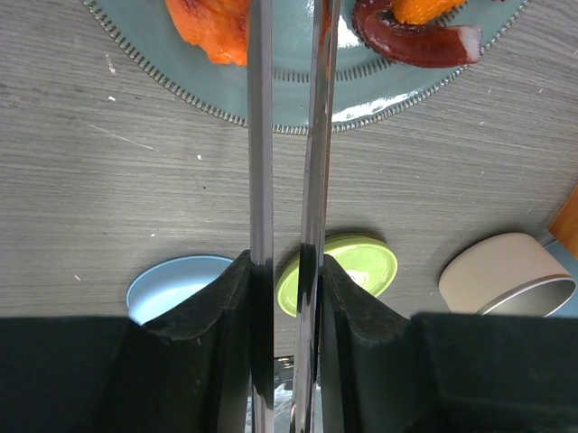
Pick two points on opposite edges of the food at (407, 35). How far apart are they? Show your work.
Physical size ≈ 5.9 cm
Opposite edges: (352, 18), (479, 57)
Size in the image = √((479 - 352)² + (57 - 18)²) = 133 px
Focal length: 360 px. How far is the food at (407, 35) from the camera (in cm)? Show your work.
Distance = focal length · physical size / size in the image = 360 · 5.9 / 133 = 16.0 cm
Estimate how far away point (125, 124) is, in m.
0.187
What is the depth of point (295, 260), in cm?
29.6
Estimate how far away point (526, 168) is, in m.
0.298
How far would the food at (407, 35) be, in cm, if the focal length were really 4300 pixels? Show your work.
Distance = focal length · physical size / size in the image = 4300 · 5.9 / 133 = 190.8 cm
